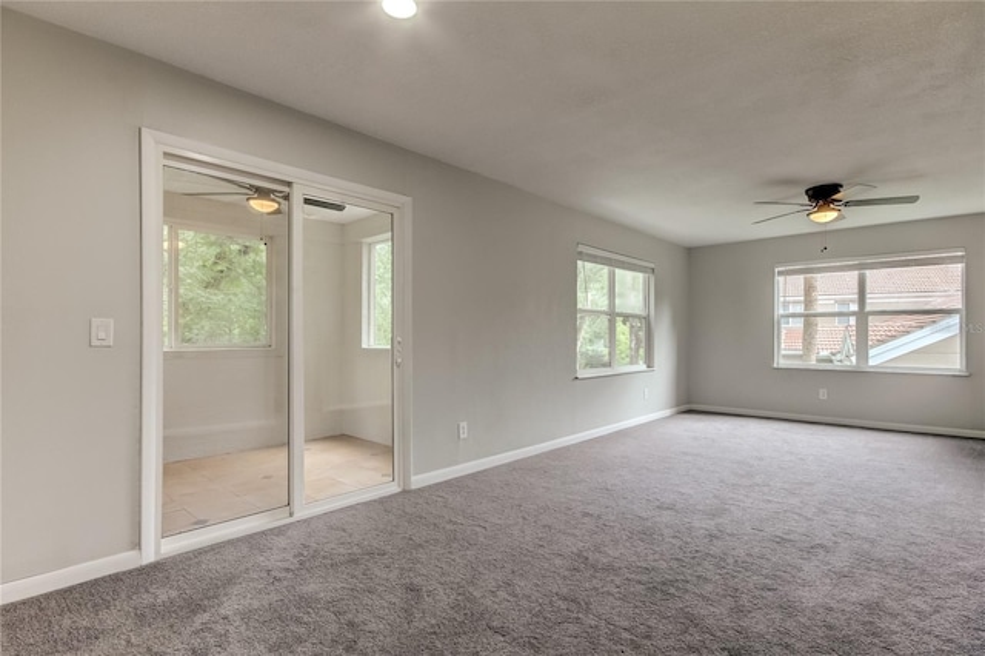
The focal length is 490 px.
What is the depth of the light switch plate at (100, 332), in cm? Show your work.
Edges: (101, 317), (101, 347)
Physical size ≈ 13.9 cm
Size in the image = 347 - 317 = 30 px
Distance = focal length × physical size / size in the image = 490 × 13.9 / 30 = 227.0 cm
